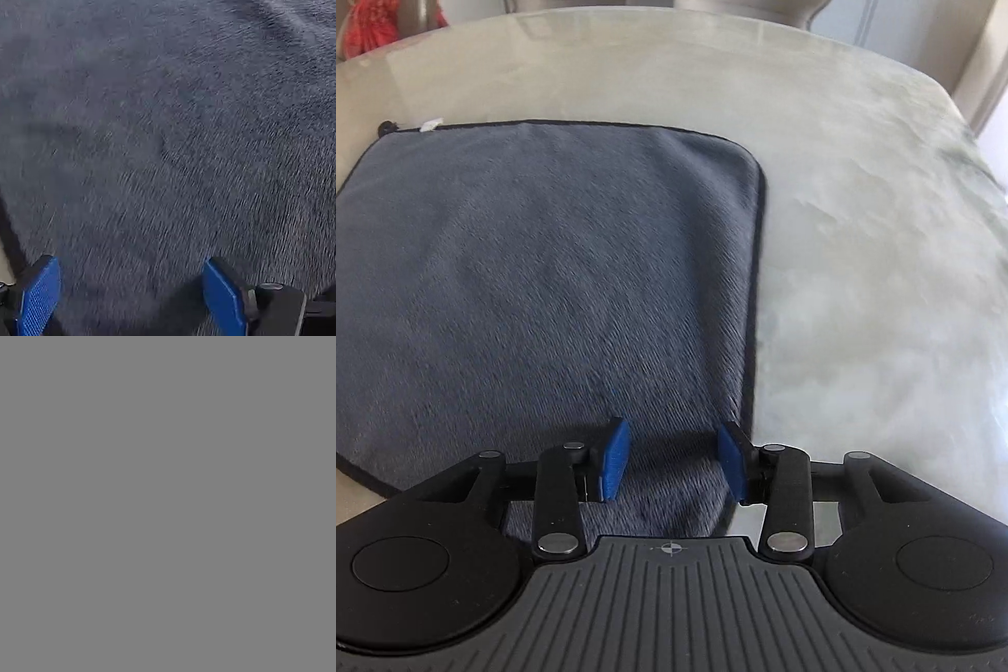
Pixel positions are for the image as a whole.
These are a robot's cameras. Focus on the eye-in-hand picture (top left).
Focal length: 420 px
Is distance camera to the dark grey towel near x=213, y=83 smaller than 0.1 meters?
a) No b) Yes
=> a) No
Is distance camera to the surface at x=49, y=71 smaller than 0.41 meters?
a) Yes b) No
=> a) Yes
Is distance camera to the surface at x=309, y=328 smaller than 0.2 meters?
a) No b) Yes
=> b) Yes
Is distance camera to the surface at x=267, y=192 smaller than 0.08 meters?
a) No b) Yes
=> a) No
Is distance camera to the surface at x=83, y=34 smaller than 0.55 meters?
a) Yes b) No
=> a) Yes
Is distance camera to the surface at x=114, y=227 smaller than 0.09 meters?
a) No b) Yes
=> a) No
